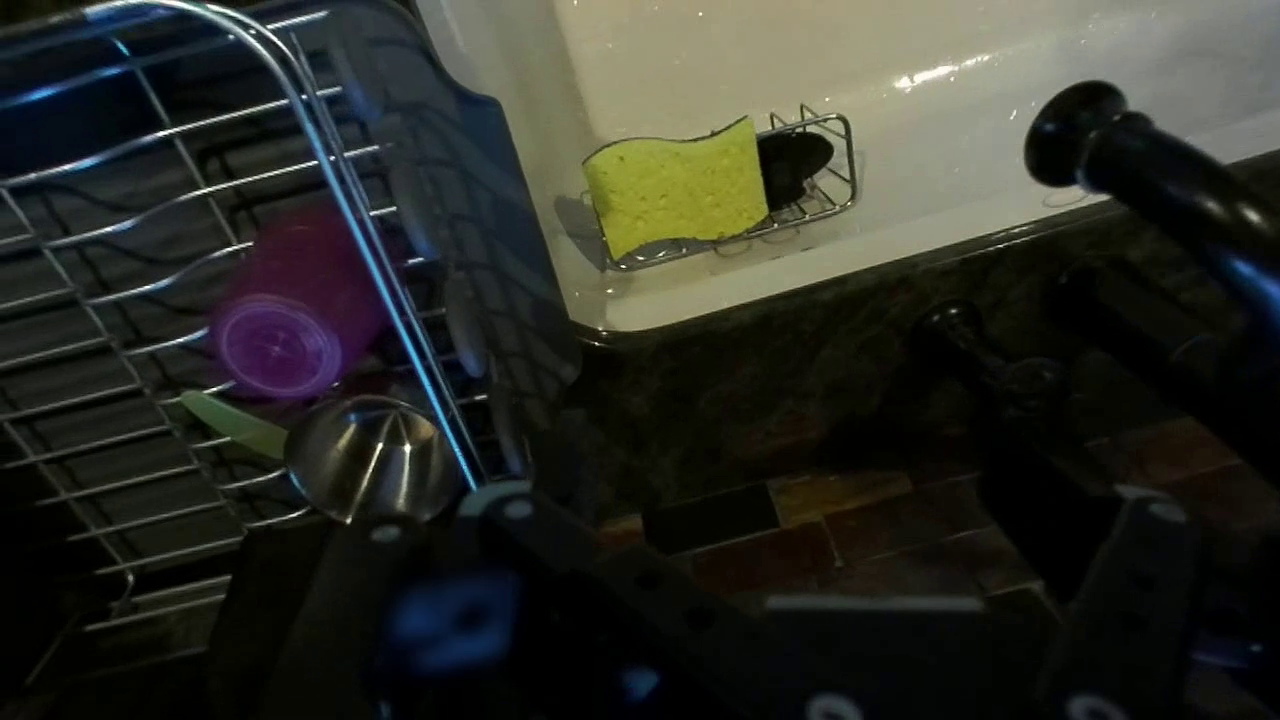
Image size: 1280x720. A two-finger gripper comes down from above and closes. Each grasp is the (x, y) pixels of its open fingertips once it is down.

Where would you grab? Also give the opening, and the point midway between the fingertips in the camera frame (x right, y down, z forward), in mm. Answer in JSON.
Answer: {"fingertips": [[970, 422], [1072, 371]], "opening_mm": 61, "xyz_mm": [214, 20, 417]}

